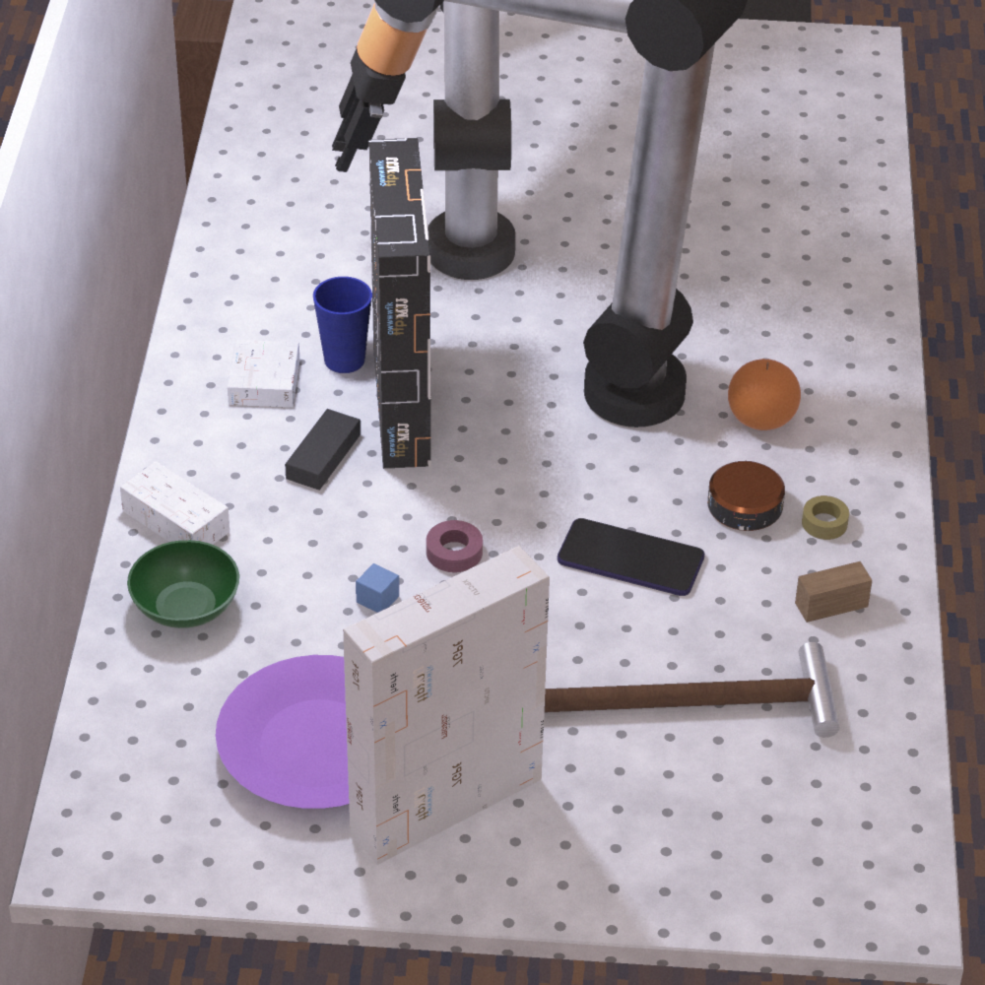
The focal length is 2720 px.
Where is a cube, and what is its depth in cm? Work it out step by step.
Location: (377, 588)
Endpoints: (368, 607), (387, 569)
Size in pixels = √((387 - 368)² + (607 - 569)²) = 42 px
Real size ≈ 4.5 cm
Depth = focal length × real size / size in pixels = 2720 × 4.5 / 42 = 291.4 cm
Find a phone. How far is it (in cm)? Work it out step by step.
Location: (631, 557)
Endpoints: (564, 539), (698, 573)
Size in pixels = √((698 - 564)² + (573 - 539)²) = 138 px
Real size ≈ 15.3 cm
Depth = focal length × real size / size in pixels = 2720 × 15.3 / 138 = 301.6 cm
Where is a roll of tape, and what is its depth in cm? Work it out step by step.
Location: (825, 527)
Endpoints: (802, 517), (848, 517)
Size in pixels = 848 - 802 = 46 px
Real size ≈ 5.1 cm
Depth = focal length × real size / size in pixels = 2720 × 5.1 / 46 = 301.6 cm
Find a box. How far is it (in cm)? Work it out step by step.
Location: (401, 301)
Endpoints: (398, 139), (405, 467)
Size in pixels = √((405 - 398)² + (467 - 139)²) = 328 px
Real size ≈ 37.0 cm
Depth = focal length × real size / size in pixels = 2720 × 37.0 / 328 = 306.8 cm
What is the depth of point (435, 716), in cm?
258.7
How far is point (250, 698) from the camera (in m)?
2.816
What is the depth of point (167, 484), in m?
3.013
